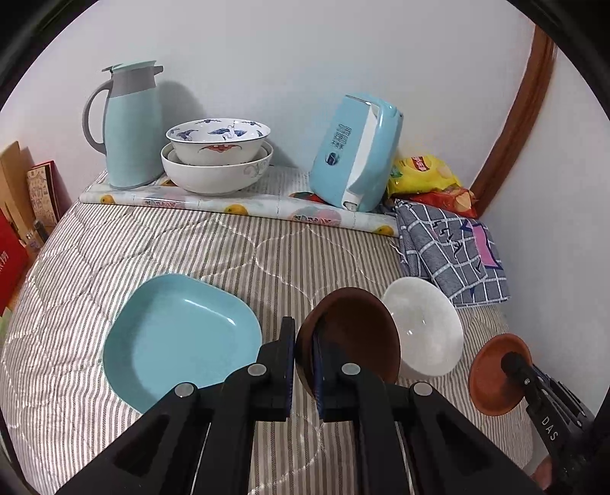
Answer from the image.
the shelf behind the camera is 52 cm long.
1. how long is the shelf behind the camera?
52 cm
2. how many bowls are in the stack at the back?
there are two bowls in the stack.
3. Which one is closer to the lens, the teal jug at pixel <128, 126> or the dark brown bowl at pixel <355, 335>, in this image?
the dark brown bowl
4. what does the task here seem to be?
moving or sorting dishes
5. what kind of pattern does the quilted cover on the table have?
it has thin stripes with curvy stitching over them.
